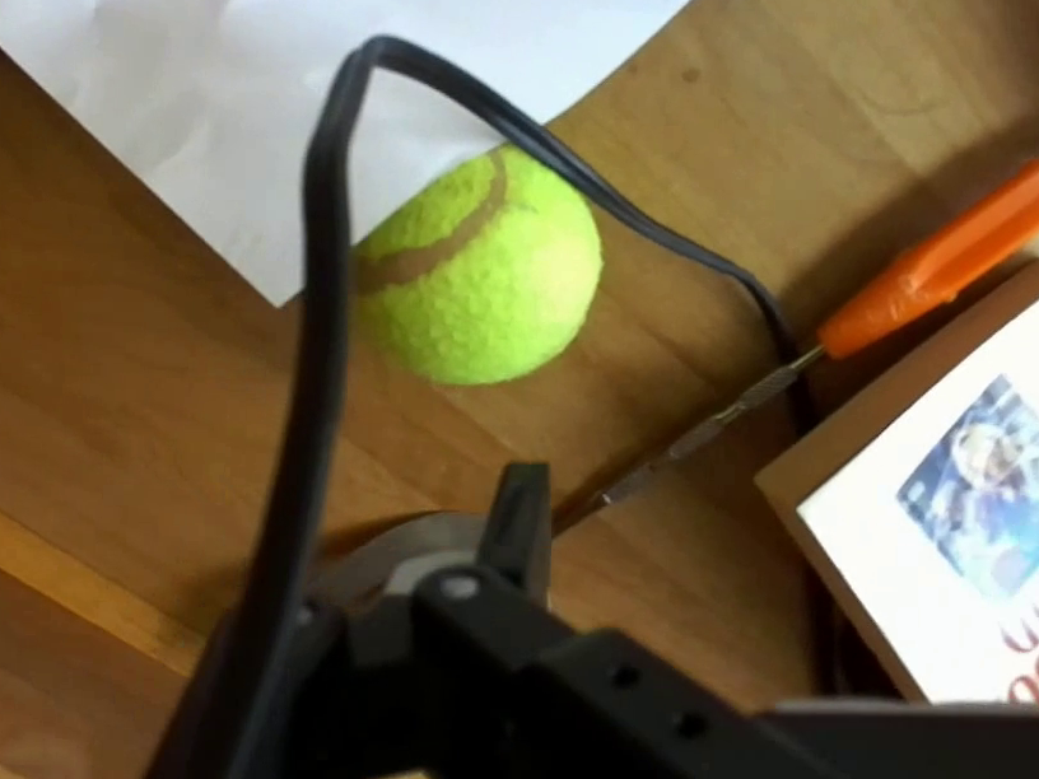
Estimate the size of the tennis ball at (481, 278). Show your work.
True size ≈ 5.9 cm
Edge pixels: (386, 351), (583, 202)
Apparent size = √((583 − 386)² + (351 − 202)²) = 247 px
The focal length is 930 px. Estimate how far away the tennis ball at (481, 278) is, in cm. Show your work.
Depth = focal length × true size / apparent size = 930 × 5.9 / 247 = 22.2 cm
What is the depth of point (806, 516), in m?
0.242
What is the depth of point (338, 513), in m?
0.311
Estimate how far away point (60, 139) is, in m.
0.257
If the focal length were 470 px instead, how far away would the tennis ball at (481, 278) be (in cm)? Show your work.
Depth = focal length × true size / apparent size = 470 × 5.9 / 247 = 11.2 cm
